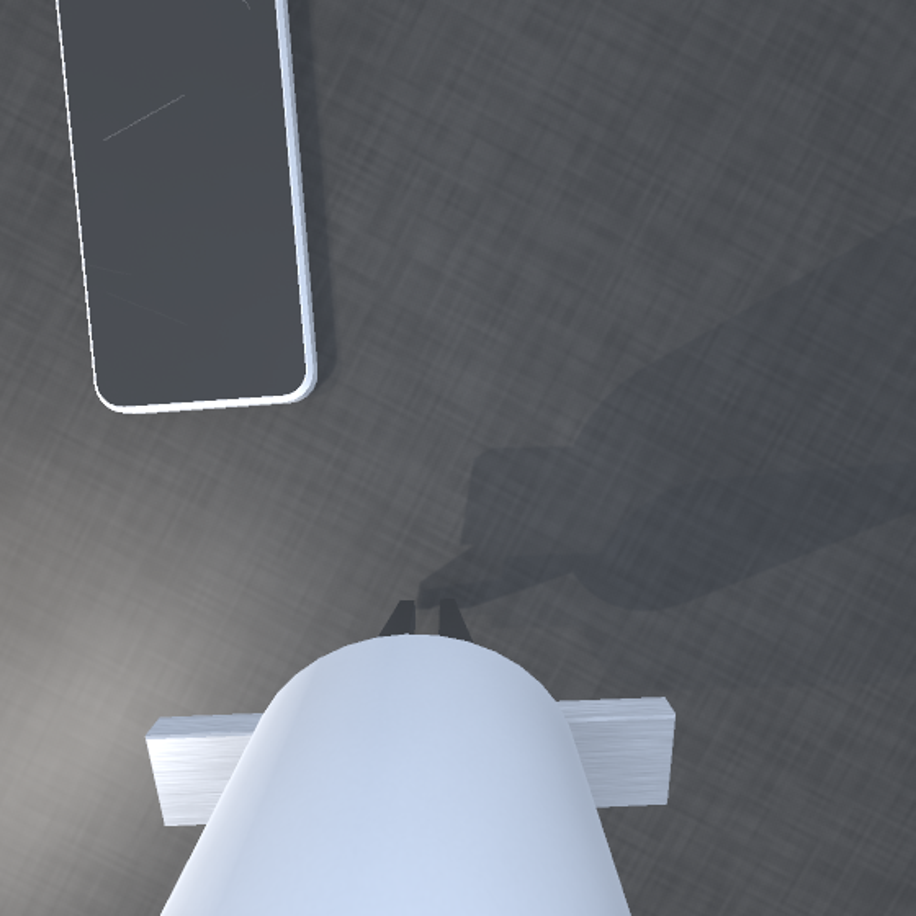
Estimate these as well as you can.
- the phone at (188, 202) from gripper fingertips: 161 millimetres
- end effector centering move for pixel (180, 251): 82 millimetres left, then 122 millimetres up
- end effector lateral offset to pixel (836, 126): 144 millimetres right
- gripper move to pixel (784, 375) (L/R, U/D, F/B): 128 millimetres right, then 81 millimetres up, then 17 millimetres forward
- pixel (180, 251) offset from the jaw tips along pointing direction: 21 millimetres
